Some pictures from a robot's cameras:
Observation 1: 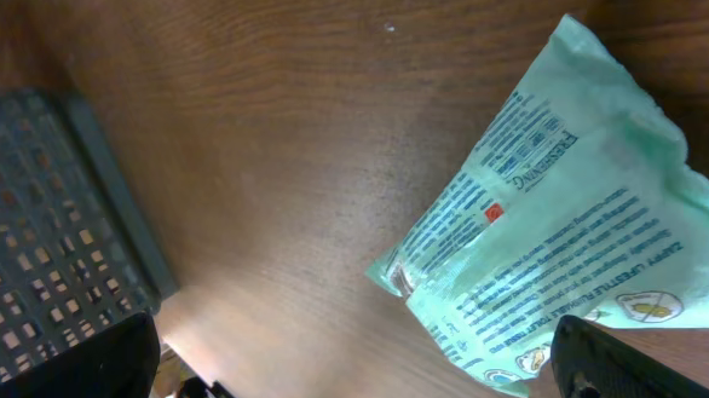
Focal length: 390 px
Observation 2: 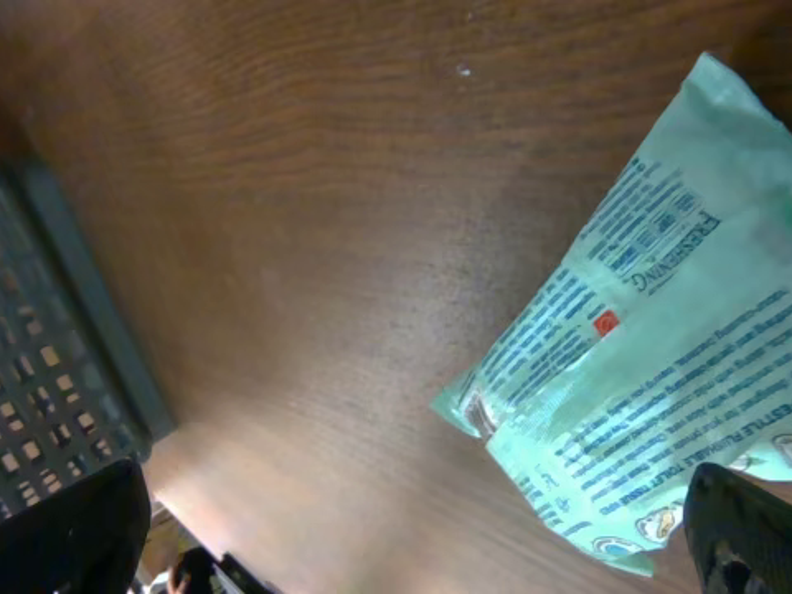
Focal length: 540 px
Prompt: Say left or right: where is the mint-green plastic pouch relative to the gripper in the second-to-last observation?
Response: right

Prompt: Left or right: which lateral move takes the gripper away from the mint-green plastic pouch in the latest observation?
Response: left

